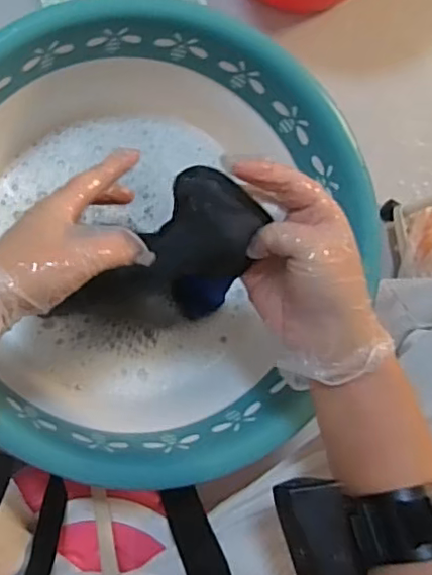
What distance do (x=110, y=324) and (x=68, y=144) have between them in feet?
0.577

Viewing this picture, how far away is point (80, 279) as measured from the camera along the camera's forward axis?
1.104 ft

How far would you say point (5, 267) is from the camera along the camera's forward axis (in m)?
0.324

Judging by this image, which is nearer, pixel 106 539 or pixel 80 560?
pixel 106 539

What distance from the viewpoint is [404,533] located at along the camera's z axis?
0.351 m

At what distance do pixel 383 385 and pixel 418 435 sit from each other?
0.109 ft

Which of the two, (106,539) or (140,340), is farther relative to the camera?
(140,340)

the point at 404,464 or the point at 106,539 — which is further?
the point at 106,539

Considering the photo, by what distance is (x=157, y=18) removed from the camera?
451 mm

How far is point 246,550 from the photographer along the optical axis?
0.463 meters

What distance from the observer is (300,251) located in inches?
14.17

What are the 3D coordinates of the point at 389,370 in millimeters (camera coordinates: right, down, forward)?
(95, 47, 365)

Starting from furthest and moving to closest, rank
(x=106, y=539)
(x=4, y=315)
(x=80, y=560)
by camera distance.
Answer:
(x=80, y=560) > (x=106, y=539) > (x=4, y=315)

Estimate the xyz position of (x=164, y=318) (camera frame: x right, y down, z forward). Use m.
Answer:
(-0.053, 0.028, 0.556)

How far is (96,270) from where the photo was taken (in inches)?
13.40

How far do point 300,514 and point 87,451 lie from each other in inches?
6.34

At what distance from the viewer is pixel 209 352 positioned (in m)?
0.561

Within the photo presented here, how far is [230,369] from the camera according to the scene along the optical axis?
21.98 inches

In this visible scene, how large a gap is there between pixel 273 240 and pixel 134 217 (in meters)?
0.219

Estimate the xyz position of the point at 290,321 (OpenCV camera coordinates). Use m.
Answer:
(0.042, 0.020, 0.382)

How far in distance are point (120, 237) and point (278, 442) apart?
201 mm

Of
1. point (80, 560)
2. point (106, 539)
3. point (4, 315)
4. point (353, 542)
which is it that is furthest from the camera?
point (80, 560)

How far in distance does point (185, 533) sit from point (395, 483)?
0.677 feet
